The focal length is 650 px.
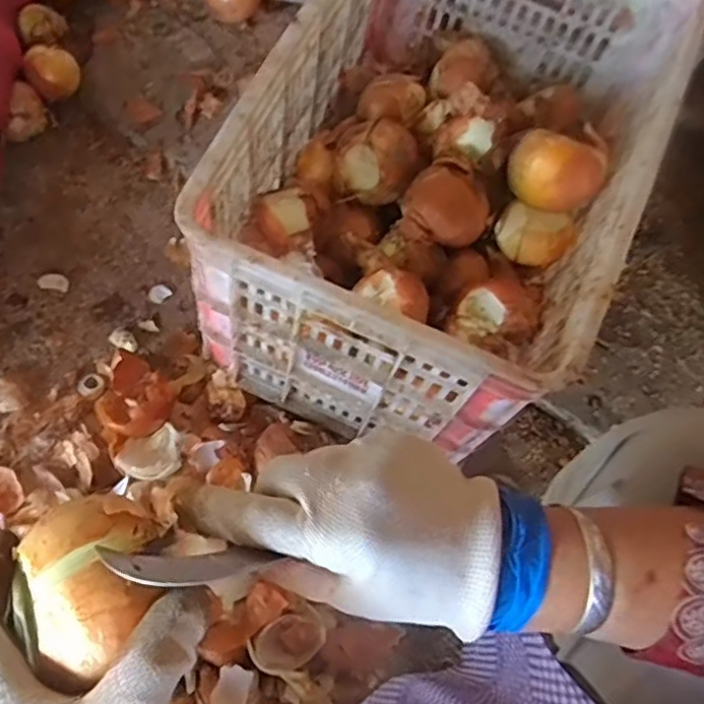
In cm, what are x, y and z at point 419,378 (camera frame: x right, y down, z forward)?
(5.8, 2.7, 61.2)

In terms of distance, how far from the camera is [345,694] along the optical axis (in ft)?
2.08

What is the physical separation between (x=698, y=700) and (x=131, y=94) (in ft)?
3.30

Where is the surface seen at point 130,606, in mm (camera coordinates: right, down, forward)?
(-88, 101, 240)

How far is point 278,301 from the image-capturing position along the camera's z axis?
0.59 meters

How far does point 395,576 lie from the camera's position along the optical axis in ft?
0.90

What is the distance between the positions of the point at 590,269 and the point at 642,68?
341 millimetres

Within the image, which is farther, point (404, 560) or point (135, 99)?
point (135, 99)

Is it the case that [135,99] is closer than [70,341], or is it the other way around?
[70,341]

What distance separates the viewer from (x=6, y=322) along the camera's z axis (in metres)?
0.82

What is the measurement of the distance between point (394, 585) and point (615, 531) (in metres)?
0.11

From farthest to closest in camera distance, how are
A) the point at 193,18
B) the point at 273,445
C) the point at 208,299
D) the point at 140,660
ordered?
the point at 193,18, the point at 273,445, the point at 208,299, the point at 140,660

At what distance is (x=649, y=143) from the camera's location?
2.129ft

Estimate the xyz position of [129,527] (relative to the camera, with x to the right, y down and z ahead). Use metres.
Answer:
(-0.094, 0.074, 0.258)

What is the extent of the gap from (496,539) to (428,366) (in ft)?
0.97

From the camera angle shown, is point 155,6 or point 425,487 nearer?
point 425,487

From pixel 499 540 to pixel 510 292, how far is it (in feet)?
1.39

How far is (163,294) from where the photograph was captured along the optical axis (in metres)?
0.87

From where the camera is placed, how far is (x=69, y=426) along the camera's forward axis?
2.416ft

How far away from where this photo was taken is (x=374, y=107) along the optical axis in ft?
2.62

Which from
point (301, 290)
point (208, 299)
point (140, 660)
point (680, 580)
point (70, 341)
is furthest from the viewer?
point (70, 341)

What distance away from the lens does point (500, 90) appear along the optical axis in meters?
0.84

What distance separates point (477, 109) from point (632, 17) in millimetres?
202
